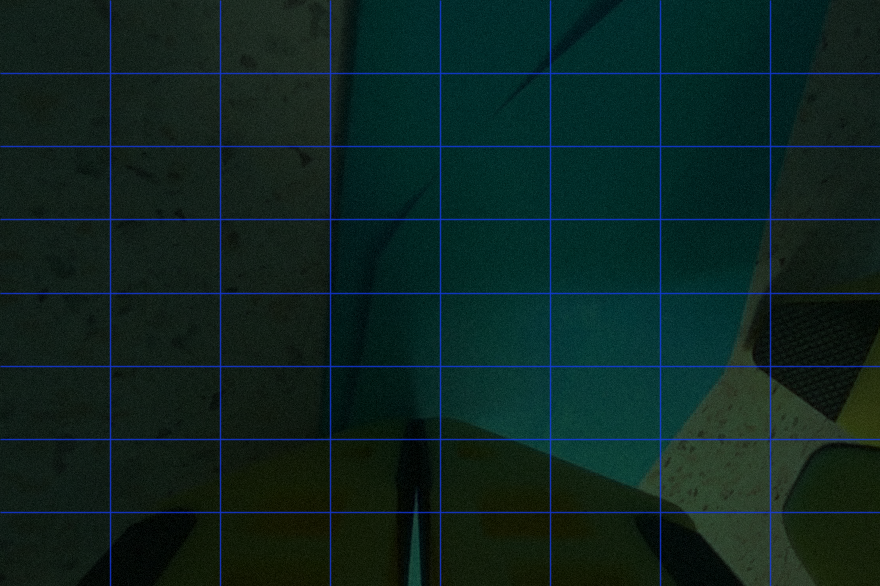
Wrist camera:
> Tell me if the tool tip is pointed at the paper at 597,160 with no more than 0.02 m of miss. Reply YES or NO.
NO.
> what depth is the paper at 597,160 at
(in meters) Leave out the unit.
0.094
